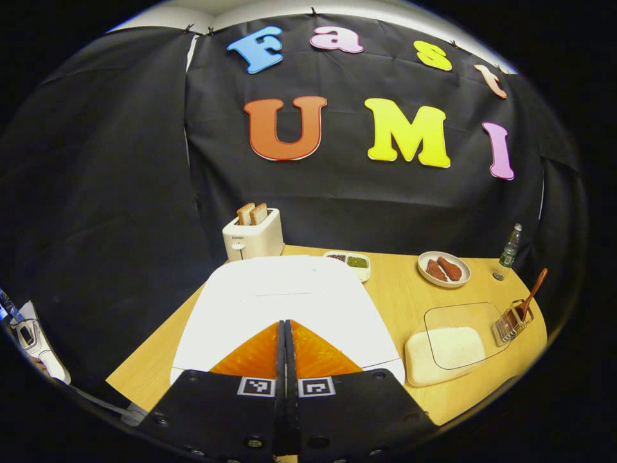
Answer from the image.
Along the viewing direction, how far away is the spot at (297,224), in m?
0.764 m

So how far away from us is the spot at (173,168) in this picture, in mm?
613 mm

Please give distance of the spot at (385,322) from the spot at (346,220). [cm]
45.2 cm

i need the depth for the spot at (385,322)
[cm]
37.8 cm

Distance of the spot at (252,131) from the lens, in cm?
65.0 cm

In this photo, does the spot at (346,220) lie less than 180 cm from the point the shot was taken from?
yep

